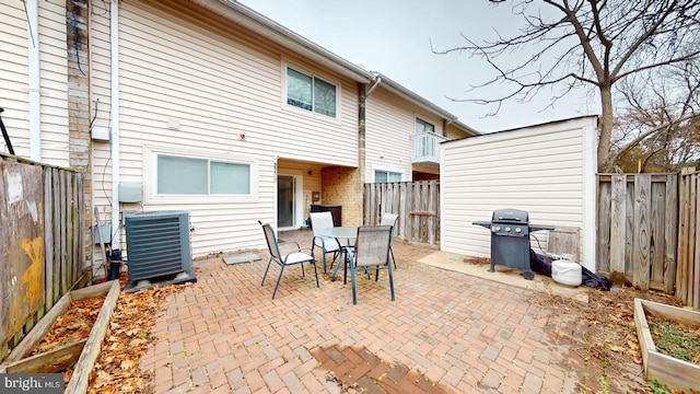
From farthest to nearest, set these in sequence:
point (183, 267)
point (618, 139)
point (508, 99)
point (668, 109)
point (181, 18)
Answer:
point (618, 139), point (668, 109), point (508, 99), point (181, 18), point (183, 267)

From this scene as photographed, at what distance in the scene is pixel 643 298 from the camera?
331 centimetres

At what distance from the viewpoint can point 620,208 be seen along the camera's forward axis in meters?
3.80

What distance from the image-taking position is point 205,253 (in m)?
5.25

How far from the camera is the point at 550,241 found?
4312mm

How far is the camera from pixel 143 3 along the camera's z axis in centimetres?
454

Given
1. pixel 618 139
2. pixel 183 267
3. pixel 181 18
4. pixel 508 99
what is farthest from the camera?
pixel 618 139

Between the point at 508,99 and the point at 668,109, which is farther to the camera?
the point at 668,109

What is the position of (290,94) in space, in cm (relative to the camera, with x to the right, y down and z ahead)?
(-167, -287, 662)

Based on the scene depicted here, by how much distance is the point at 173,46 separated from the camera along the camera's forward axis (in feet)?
16.0

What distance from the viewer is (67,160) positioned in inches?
154

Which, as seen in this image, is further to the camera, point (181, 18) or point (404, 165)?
point (404, 165)

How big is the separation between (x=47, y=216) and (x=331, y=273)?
3.62 m

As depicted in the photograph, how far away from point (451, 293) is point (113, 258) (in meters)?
5.44

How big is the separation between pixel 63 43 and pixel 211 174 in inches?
116

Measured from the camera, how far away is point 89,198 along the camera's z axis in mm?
3982

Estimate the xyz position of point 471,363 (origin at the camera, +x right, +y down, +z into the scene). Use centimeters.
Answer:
(105, 144, 203)

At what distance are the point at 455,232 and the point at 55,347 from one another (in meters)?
6.42

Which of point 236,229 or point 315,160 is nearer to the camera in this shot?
point 236,229

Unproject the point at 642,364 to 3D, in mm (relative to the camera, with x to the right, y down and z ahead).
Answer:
(2453, 1408, 1978)

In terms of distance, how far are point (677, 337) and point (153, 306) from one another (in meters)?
5.73

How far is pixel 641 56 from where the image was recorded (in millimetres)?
6090

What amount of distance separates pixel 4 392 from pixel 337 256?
165 inches
